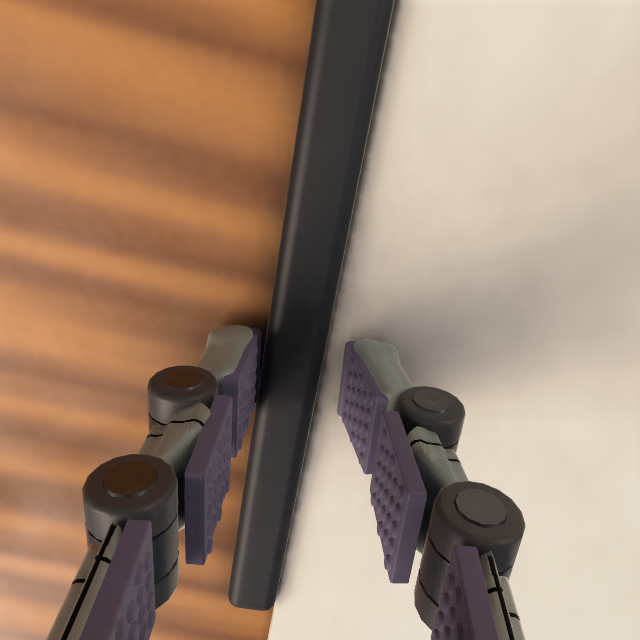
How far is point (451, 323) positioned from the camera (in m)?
0.15

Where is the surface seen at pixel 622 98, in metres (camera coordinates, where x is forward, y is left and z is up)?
(0.124, -0.067, 0.049)

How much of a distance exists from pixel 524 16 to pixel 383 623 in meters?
0.18

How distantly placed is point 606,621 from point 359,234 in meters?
0.16

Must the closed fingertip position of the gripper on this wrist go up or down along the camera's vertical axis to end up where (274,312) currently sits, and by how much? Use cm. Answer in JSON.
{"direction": "up", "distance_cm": 2.3}

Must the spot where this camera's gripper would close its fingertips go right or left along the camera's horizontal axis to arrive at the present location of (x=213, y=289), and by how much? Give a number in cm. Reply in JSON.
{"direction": "left", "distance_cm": 2.5}

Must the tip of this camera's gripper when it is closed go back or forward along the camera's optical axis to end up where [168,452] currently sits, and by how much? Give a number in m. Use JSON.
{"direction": "back", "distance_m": 0.036}

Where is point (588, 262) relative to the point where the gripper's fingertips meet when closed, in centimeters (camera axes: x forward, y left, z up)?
(0.1, -7.0, 3.5)

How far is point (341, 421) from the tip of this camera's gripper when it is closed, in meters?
0.02

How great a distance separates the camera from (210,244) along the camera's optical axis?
5.57 inches

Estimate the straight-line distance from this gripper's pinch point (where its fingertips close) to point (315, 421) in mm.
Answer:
22

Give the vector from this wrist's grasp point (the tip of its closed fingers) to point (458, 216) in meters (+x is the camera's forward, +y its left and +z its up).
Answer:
(-0.003, -0.036, 0.046)

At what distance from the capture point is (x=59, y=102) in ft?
0.42

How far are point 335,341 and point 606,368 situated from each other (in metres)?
0.07

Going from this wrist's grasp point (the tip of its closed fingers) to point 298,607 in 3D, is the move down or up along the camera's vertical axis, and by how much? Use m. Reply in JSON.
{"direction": "down", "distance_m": 0.076}

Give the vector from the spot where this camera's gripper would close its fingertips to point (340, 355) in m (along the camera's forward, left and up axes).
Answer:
(0.012, -0.009, 0.011)

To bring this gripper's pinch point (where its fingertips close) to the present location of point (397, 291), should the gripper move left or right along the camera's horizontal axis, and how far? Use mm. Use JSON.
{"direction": "right", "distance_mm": 23}

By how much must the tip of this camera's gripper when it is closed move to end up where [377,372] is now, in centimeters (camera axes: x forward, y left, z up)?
(-0.6, -1.7, 0.9)

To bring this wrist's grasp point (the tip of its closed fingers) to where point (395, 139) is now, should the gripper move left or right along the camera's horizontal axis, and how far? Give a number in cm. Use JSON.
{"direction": "right", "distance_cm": 2.0}

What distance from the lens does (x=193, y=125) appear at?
13.0cm
